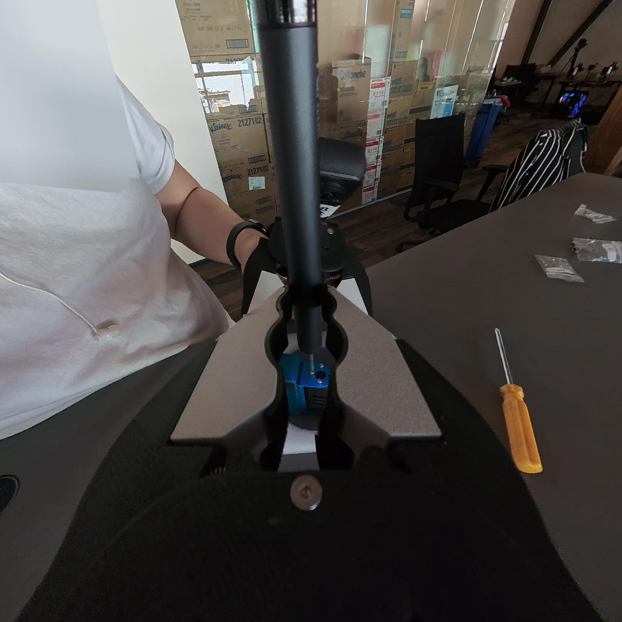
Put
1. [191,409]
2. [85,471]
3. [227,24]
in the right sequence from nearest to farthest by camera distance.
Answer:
[191,409] < [85,471] < [227,24]

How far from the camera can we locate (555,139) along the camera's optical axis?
49.38 inches

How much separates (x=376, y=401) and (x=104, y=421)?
0.894 ft

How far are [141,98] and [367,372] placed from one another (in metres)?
2.22

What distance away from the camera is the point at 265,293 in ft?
0.69

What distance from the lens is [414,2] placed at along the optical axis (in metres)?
2.22

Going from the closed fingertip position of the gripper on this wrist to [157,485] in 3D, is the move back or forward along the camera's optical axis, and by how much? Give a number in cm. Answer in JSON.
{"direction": "back", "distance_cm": 9.8}

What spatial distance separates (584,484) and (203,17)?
8.249 feet

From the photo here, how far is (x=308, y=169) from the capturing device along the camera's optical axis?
3.68 inches

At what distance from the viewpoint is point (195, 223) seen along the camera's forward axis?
1.237 feet

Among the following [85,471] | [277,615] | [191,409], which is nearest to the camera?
[277,615]

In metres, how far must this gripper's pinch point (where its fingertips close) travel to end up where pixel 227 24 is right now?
2.41

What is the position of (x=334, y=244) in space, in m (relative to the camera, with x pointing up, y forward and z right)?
(0.061, 0.237, 0.021)

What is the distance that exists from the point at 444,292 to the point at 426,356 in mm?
117

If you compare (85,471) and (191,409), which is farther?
(85,471)

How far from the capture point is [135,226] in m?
0.28

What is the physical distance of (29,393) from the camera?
0.670ft

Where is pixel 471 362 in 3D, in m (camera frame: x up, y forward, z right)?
(-0.052, 0.265, 0.163)

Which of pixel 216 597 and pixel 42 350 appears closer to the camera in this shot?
pixel 216 597

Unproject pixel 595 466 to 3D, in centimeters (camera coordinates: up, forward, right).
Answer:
(-11.5, 19.4, 21.1)

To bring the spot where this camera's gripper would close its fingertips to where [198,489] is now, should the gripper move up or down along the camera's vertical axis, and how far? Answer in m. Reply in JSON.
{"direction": "down", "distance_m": 0.048}

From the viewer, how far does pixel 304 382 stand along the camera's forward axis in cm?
20.6

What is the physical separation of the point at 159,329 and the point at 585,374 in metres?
0.42

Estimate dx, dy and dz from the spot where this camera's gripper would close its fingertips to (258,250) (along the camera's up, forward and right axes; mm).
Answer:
(38, 68, -43)

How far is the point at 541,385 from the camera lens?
0.24m

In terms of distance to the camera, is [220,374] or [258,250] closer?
[220,374]

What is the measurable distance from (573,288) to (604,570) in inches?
12.03
